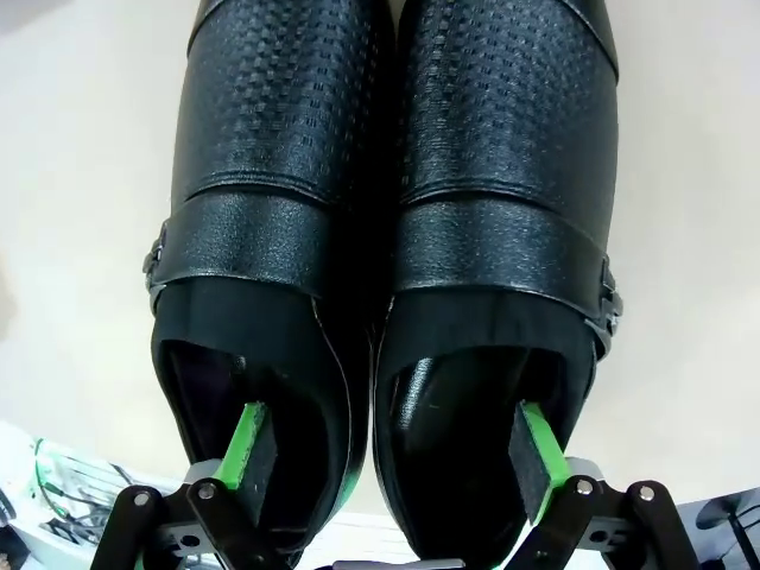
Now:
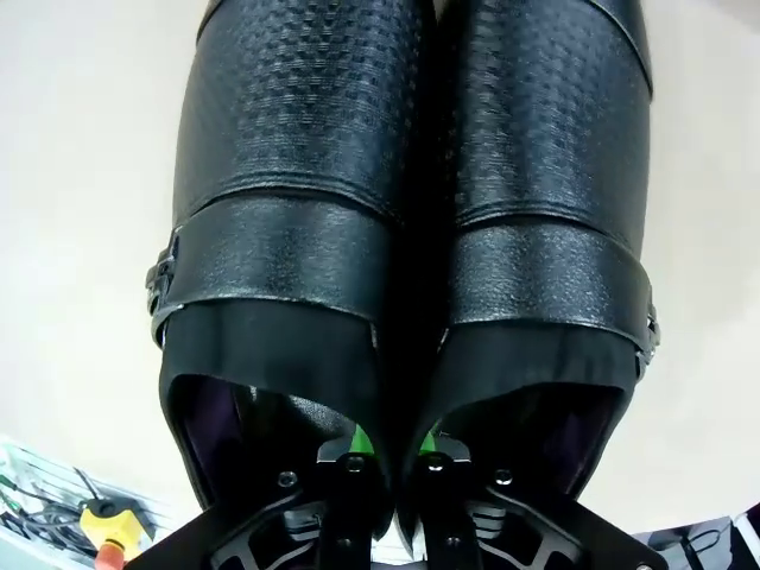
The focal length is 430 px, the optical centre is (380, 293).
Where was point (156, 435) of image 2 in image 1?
hidden
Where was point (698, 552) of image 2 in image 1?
[746, 529]
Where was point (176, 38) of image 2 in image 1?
[167, 59]
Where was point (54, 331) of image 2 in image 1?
[85, 336]
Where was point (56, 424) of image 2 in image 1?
[93, 423]
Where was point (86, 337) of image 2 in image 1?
[114, 338]
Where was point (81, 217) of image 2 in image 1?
[101, 229]
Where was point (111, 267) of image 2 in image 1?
[131, 271]
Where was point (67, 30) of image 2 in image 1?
[70, 62]
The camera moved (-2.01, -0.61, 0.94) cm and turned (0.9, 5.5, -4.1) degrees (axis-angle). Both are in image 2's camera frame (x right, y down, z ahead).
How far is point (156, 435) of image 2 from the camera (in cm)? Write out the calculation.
Same point in image 1: hidden, so can't triangulate
Estimated depth ≈ 22.2 cm
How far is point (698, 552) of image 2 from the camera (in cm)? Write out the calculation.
Same point in image 1: (746, 529)
Lens distortion: too large to triangulate
Estimated depth ≈ 163.0 cm
